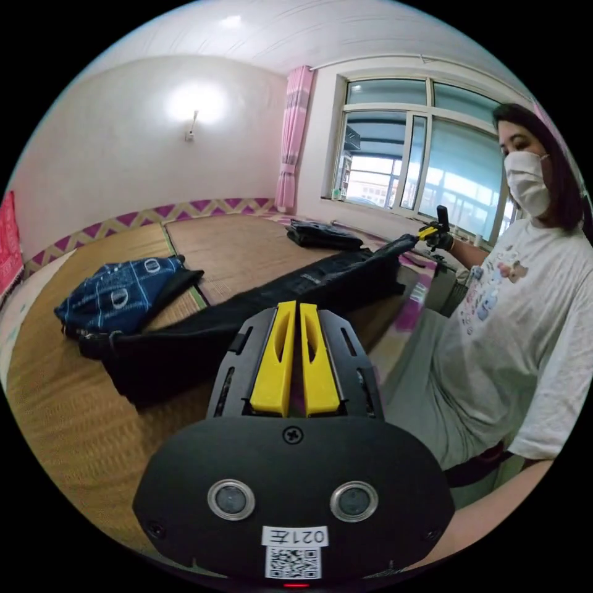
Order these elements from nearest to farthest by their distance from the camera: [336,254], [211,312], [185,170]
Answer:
1. [211,312]
2. [336,254]
3. [185,170]

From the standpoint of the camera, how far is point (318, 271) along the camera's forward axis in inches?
25.56

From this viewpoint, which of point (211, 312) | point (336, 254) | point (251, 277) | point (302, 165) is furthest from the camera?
point (302, 165)

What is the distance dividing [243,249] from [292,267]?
0.304 metres

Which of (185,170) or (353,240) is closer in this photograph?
(353,240)

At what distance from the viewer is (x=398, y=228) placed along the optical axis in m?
1.405

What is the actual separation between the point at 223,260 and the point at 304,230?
453mm

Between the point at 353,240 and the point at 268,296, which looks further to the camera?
the point at 353,240

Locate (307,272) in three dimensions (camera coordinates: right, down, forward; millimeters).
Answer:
(25, -109, 636)

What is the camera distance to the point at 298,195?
2.064 meters

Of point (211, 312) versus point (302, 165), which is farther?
point (302, 165)

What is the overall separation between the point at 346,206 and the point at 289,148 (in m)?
1.080

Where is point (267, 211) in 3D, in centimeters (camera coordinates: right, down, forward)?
(-48.1, -129.8, 229.2)

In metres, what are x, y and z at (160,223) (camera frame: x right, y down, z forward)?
(-1.472, -0.821, 1.360)

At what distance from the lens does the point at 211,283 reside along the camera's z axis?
1.632 feet

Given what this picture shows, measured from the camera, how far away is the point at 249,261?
67.7 cm

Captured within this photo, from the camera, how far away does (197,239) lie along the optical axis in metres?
0.899

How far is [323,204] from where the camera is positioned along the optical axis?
1868 millimetres

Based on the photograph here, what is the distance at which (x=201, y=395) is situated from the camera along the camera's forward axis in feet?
0.709

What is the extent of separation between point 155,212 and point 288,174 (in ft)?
5.364

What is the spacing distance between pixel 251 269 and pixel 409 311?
572 millimetres

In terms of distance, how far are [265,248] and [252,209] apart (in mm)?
1714

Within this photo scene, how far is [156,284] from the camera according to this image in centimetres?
35.4
